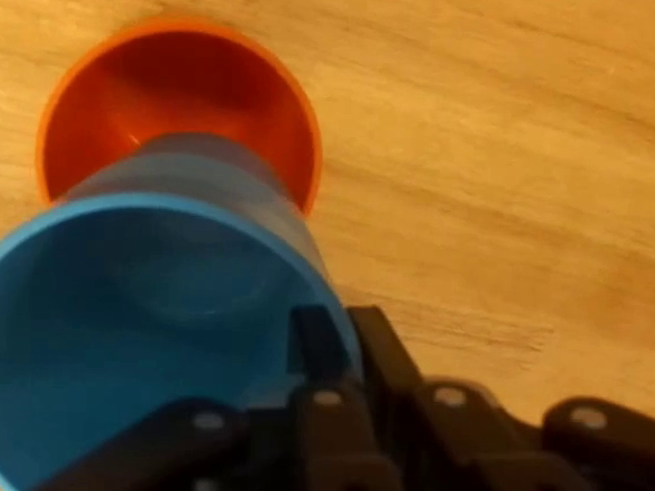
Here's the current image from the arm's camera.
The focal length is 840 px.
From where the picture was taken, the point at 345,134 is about 31.9 cm away.
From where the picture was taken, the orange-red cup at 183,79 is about 29.7 cm away.
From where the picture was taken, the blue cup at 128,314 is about 22.1 cm away.
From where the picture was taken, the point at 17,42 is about 28.6 cm away.
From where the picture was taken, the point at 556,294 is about 36.1 cm away.
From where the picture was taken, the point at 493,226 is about 34.4 cm away.
